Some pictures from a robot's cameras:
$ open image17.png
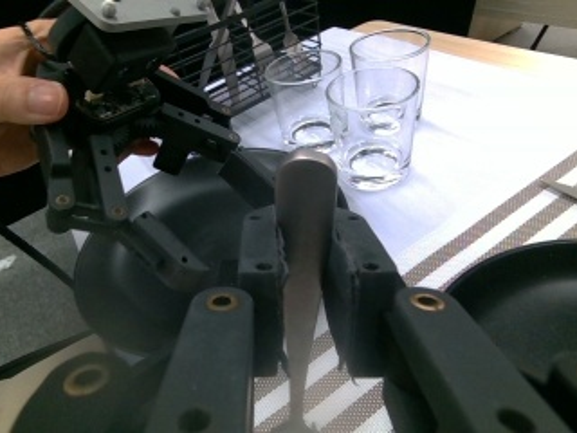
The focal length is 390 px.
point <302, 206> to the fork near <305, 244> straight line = 10 mm
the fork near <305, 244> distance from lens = 97 mm
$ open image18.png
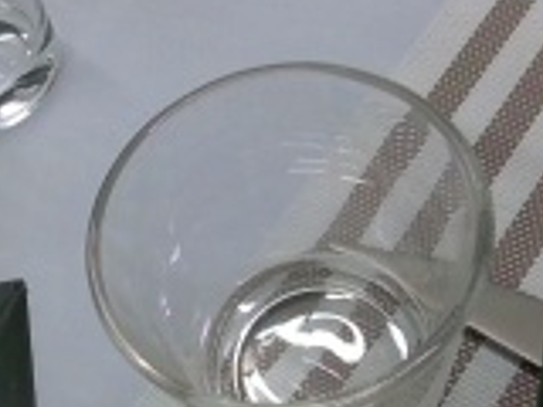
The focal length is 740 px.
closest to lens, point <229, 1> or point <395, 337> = Point <395, 337>
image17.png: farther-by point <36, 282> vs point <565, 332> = 1111 mm
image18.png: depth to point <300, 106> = 159 mm
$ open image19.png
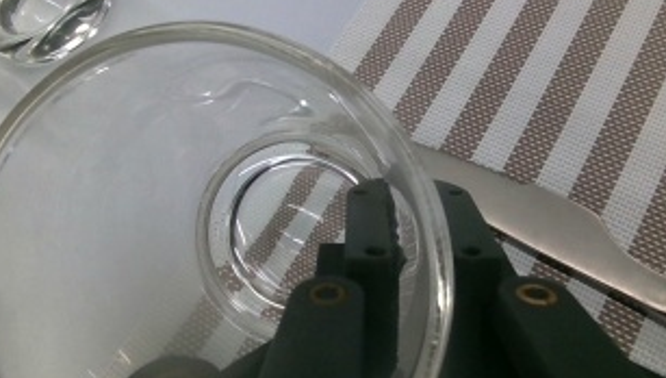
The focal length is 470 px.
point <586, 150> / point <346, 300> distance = 121 mm
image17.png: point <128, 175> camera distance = 442 mm
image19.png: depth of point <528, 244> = 146 mm
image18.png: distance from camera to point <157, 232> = 159 mm
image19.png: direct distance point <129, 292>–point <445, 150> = 122 mm
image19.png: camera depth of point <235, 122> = 169 mm
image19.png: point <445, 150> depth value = 165 mm
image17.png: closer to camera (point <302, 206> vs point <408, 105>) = Point <302, 206>
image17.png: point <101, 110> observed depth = 183 mm
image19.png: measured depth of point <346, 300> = 71 mm
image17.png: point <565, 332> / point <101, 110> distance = 273 mm
